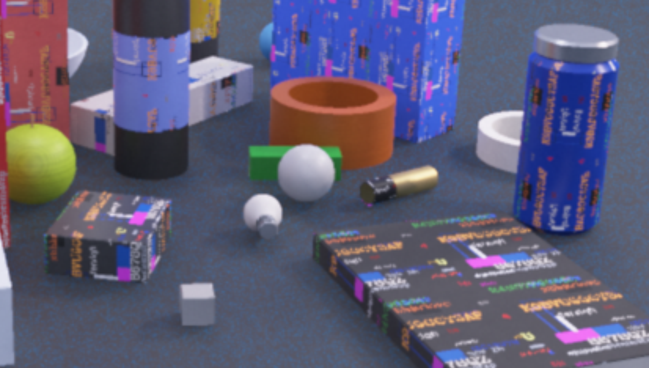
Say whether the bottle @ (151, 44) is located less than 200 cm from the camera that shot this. yes
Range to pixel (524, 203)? Around 95.4 cm.
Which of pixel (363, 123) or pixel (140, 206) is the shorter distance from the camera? The closer one is pixel (140, 206).
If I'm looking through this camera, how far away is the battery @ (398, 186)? Depth: 99.3 cm.
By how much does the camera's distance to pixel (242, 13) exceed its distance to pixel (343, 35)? About 38.9 cm further away.
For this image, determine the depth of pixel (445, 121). Roughly 115.3 cm.
